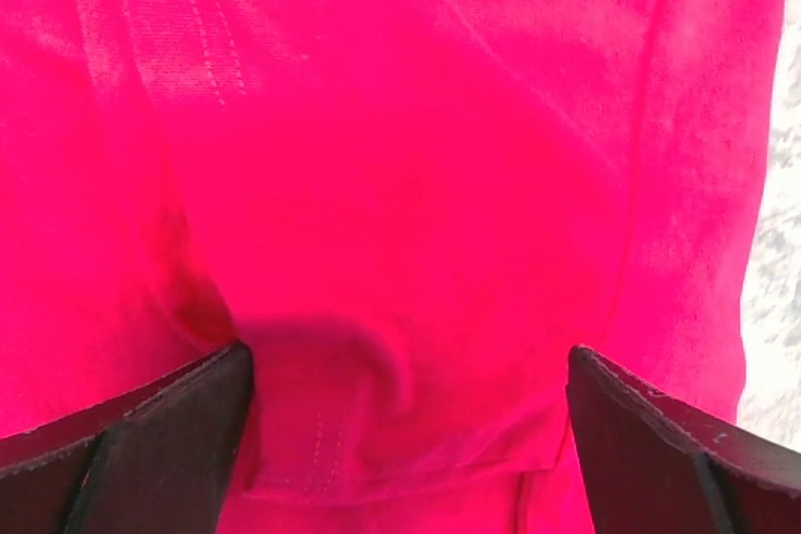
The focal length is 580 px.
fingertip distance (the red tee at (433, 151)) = 6.0 centimeters
